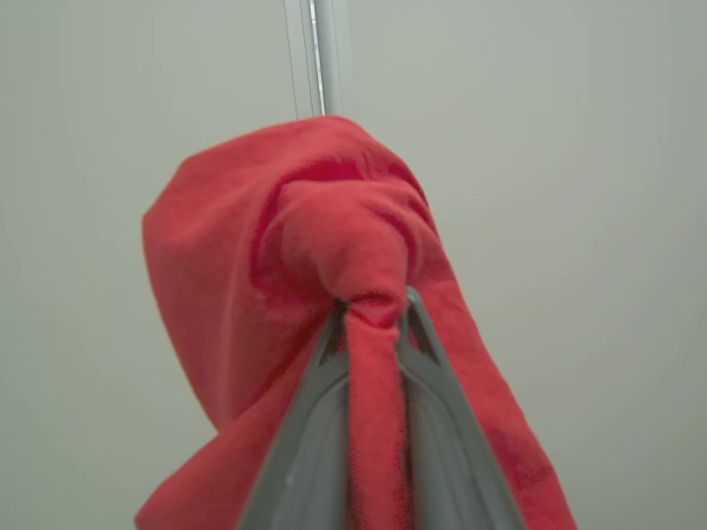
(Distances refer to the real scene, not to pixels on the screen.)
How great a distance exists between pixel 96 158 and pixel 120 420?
24.9cm

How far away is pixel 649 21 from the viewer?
2.139ft

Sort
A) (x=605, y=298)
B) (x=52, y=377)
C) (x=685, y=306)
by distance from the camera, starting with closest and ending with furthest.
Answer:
1. (x=52, y=377)
2. (x=605, y=298)
3. (x=685, y=306)

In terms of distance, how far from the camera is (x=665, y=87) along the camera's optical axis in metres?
0.662

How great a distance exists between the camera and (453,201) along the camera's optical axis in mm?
537

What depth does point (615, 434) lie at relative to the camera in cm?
63.4

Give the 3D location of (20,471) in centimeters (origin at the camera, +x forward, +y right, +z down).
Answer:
(39.0, -29.5, 18.4)

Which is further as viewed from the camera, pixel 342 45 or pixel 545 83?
pixel 545 83

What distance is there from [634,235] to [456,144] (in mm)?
351

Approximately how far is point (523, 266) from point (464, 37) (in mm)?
309

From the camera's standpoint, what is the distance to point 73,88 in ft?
1.353

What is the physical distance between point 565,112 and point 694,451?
0.644 meters

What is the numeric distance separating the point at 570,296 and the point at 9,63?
695mm

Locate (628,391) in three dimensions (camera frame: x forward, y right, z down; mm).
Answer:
(643, 440, 202)

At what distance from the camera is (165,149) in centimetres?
43.7

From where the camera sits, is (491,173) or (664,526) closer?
(491,173)

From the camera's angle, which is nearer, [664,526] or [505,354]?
[505,354]

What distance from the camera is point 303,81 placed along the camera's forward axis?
47.9 centimetres

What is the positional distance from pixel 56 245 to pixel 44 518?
0.248 m

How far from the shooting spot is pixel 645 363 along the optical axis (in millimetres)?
656

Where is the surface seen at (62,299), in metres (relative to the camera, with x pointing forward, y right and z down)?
(0.405, -0.263, 0.031)

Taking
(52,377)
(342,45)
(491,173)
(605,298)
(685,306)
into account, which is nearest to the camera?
(52,377)

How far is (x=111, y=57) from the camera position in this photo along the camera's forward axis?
424 mm
